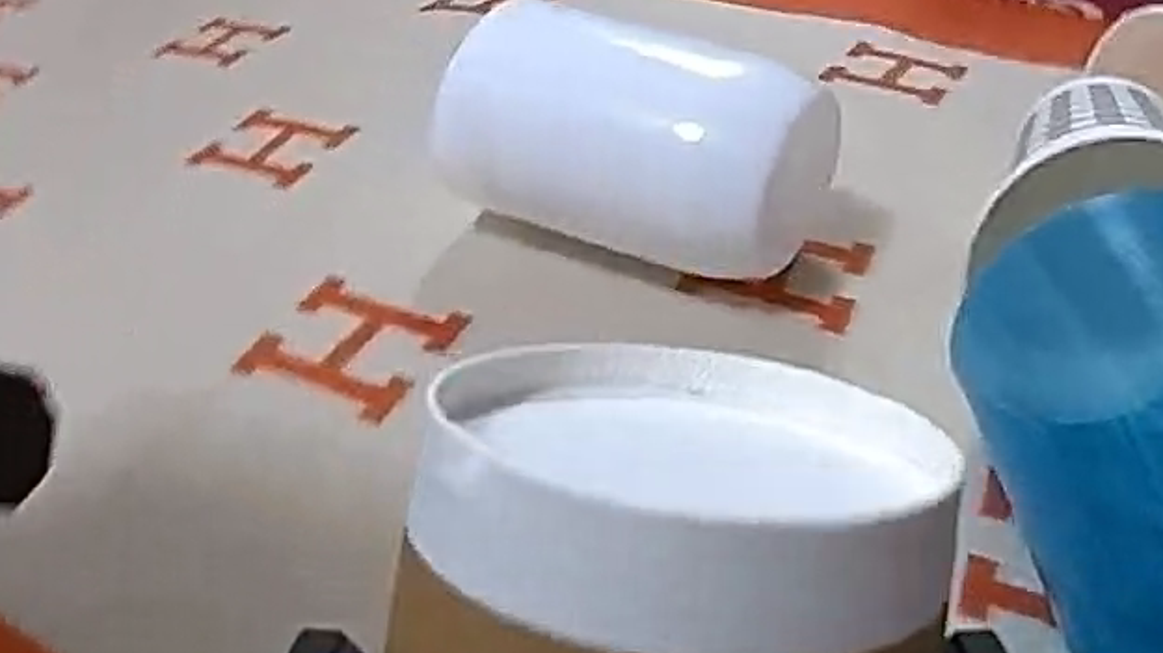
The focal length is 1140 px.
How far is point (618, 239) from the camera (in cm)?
28.5
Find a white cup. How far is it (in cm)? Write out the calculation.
Position in the image: (676, 153)
Endpoints: (603, 247), (667, 32)
Span in pixels = sqrt((667 - 603)**2 + (247 - 32)**2) = 224 px
Actual span ~ 5.7 cm
Distance = focal length * actual span / span in pixels = 1140 * 5.7 / 224 = 29.0 cm
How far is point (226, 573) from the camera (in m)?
0.210
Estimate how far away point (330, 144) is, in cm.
36.0
